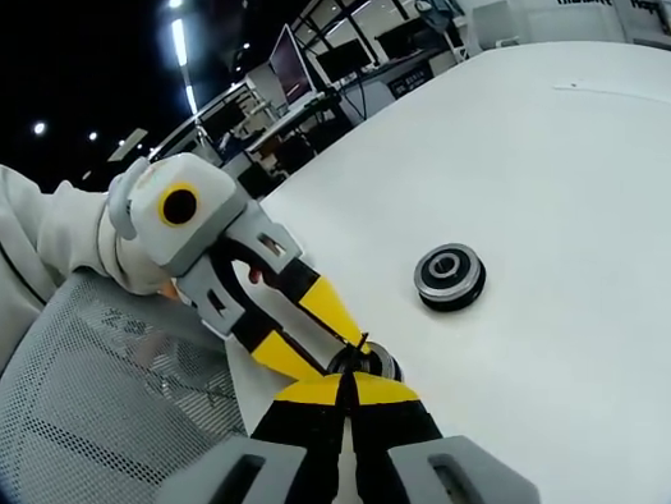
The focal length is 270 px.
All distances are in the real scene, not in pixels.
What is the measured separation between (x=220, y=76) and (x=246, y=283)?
562.8 cm

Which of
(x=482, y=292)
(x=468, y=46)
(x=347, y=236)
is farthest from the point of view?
(x=468, y=46)

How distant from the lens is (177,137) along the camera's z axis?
4761 millimetres

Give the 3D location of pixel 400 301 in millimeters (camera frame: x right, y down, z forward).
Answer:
(43, 33, 175)

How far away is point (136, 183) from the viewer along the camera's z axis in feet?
0.47

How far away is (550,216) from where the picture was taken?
14.4cm

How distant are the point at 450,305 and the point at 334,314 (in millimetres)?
65

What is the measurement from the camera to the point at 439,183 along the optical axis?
0.25 metres

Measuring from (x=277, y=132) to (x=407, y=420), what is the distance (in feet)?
2.43

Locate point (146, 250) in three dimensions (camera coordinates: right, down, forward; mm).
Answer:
(-120, -1, 142)

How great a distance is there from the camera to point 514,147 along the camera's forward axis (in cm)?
21.9

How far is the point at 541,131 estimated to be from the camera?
21.0cm

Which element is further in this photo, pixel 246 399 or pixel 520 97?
pixel 520 97

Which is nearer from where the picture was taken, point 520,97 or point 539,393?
point 539,393

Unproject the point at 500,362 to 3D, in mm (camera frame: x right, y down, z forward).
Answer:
(81, 55, 107)

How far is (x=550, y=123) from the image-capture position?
0.689 feet

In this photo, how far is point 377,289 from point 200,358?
19.8 cm

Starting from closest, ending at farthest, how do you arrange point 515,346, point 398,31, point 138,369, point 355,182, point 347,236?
point 515,346, point 138,369, point 347,236, point 355,182, point 398,31

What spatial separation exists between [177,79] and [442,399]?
5068 millimetres

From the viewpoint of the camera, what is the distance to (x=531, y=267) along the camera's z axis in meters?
0.13

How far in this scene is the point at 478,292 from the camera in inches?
5.42

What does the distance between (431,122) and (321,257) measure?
0.988 feet

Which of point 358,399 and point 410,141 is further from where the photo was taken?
point 410,141
